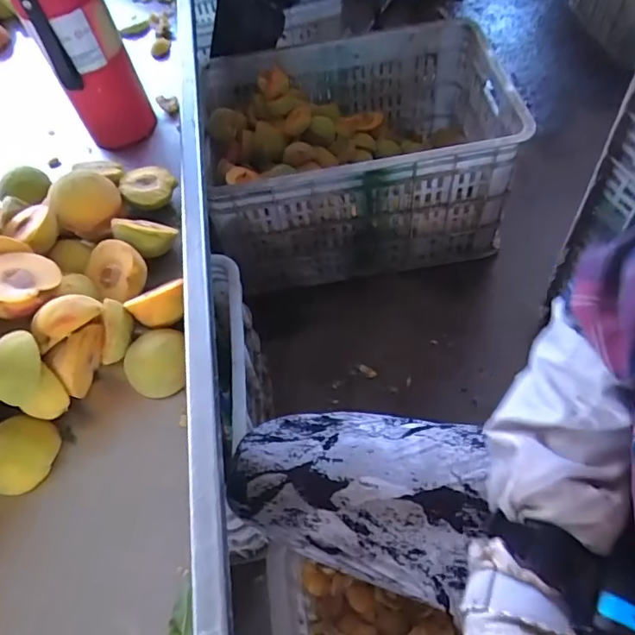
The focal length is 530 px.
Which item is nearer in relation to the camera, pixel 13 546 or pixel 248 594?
pixel 13 546

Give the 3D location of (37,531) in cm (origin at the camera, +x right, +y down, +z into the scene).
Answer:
(-21.9, 16.7, 41.2)

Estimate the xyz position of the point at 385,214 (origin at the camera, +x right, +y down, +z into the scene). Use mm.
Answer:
(113, -172, 876)

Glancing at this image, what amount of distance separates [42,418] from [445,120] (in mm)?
995

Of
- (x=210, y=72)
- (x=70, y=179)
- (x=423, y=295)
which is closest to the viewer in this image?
(x=70, y=179)

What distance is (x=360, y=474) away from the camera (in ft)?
1.453

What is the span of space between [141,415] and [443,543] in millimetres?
273

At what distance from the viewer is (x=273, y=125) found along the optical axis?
0.899 meters

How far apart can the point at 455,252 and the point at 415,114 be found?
1.123 feet

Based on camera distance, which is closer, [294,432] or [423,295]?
[294,432]

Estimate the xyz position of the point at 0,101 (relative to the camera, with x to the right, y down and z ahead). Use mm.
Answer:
(-434, -296, 720)

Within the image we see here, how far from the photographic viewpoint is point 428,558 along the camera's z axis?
1.414 feet

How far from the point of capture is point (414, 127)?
113.4 centimetres

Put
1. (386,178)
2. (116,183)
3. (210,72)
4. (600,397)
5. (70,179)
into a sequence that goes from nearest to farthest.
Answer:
(600,397) < (70,179) < (116,183) < (386,178) < (210,72)

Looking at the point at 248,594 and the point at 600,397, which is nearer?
the point at 600,397

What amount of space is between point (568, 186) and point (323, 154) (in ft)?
2.708

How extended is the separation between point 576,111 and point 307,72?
0.741m

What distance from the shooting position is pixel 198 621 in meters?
0.319

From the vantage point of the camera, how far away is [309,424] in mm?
501

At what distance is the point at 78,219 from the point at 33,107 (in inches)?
11.12

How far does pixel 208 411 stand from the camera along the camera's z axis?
1.294ft

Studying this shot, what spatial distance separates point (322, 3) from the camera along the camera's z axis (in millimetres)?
995

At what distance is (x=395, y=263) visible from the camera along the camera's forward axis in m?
0.982
